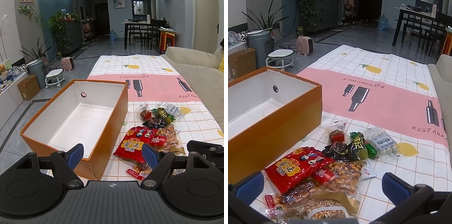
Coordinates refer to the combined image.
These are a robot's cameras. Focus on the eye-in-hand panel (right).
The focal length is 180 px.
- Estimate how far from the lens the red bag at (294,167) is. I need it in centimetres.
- 33.0 cm.
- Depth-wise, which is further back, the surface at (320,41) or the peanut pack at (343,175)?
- The surface at (320,41).
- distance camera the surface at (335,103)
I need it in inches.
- 23.1 in.
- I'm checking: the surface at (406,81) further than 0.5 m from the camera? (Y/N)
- Y.
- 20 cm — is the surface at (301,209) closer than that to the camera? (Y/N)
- N.
